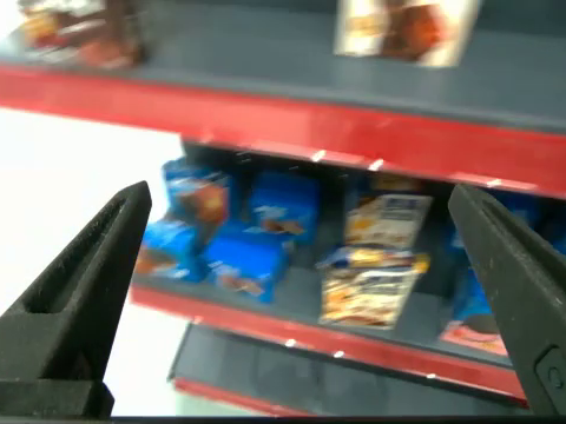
Which is the far one, the spot at pixel (x=341, y=95) or the spot at pixel (x=157, y=287)? -> spot at pixel (x=157, y=287)
Which is the far one, the spot at pixel (x=295, y=39) or the spot at pixel (x=459, y=119)? -> spot at pixel (x=295, y=39)
Which is the far one, the spot at pixel (x=21, y=340) or the spot at pixel (x=559, y=137)? -> spot at pixel (x=559, y=137)
Range to the spot at pixel (x=232, y=47) in inches? Digits only. -> 11.6
Give me the direct distance from the spot at pixel (x=341, y=95) to the spot at pixel (x=232, y=47). Report lengths in inches. Digits only. -> 3.9
Please give distance of the spot at pixel (x=21, y=340) from the spot at pixel (x=459, y=119). Report lengths in inches. Digits only. -> 9.7
How far from the spot at pixel (x=559, y=137) is the spot at pixel (x=157, y=287) in inches? Digits only. -> 21.5
